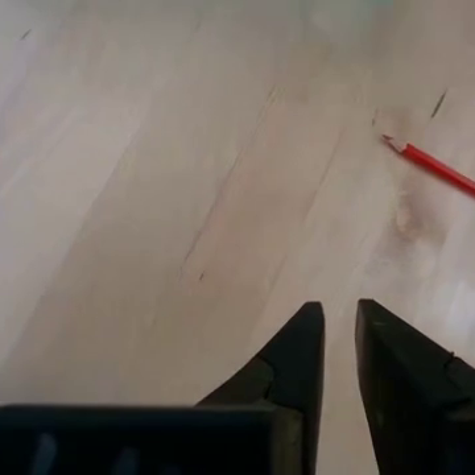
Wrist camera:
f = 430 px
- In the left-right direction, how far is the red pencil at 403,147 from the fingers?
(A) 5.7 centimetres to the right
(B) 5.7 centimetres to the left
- (A) 5.7 centimetres to the right
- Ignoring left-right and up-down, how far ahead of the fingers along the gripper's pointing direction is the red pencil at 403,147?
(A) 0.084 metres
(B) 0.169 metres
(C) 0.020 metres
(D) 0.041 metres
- (B) 0.169 metres
